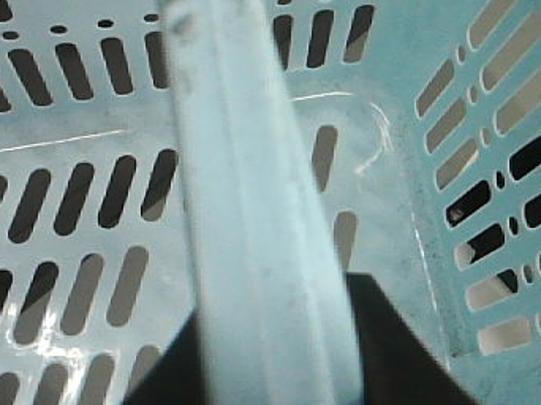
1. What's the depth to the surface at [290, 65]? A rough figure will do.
34 centimetres from the camera.
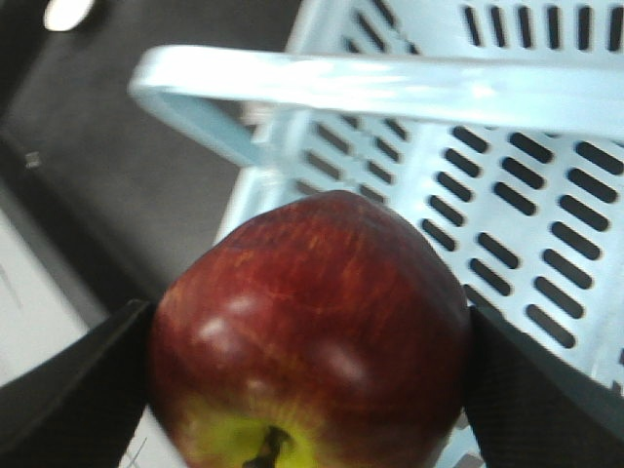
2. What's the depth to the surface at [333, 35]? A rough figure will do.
26 centimetres from the camera.
